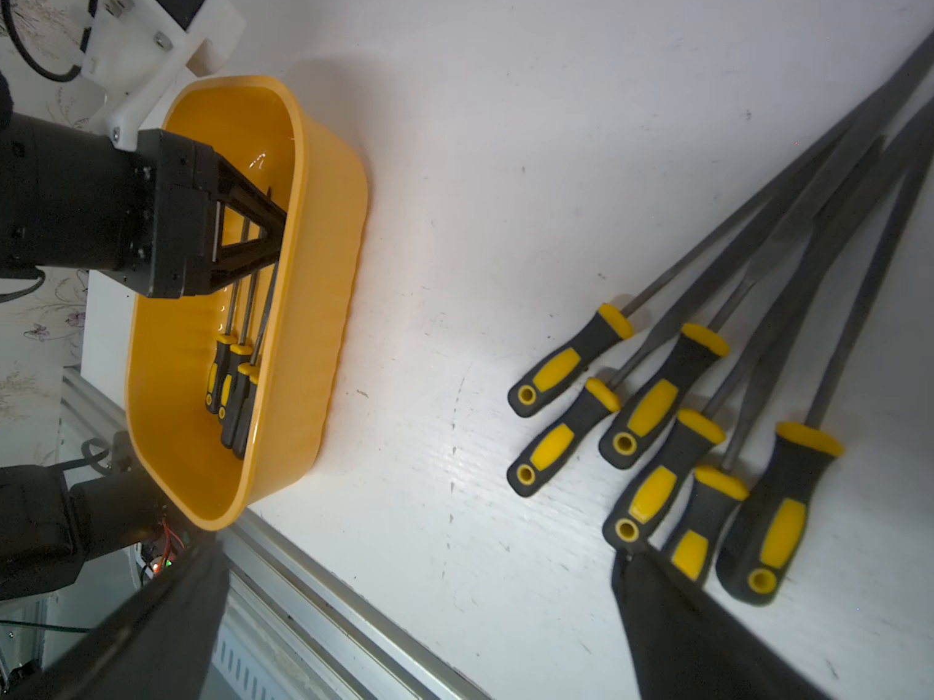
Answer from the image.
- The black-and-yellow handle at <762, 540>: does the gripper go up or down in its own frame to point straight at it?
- down
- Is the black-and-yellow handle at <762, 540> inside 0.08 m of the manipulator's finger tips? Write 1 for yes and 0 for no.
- 0
